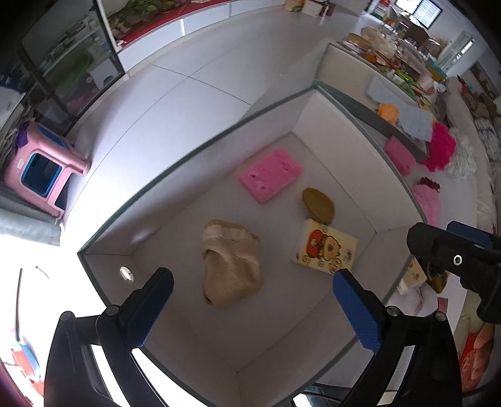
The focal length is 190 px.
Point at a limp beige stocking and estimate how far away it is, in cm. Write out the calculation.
Location: (230, 263)
Endpoints: (232, 222), (232, 304)
Span in the image = 304 - 222 = 82 px
Real span ≈ 7.7 cm
Distance from the camera = focal length × real span / span in the image = 190 × 7.7 / 82 = 17.8 cm
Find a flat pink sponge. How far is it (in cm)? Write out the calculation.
Location: (271, 174)
Endpoints: (260, 160), (281, 189)
Span in the image = √((281 - 260)² + (189 - 160)²) = 36 px
Real span ≈ 4.2 cm
Distance from the camera = focal length × real span / span in the image = 190 × 4.2 / 36 = 22.2 cm
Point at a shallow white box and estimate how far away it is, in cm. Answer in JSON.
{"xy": [175, 175], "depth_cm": 13.8}
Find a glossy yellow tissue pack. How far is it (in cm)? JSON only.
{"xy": [326, 250], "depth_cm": 20.4}
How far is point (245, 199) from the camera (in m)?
0.22
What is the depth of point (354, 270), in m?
0.21
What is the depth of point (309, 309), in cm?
20.8
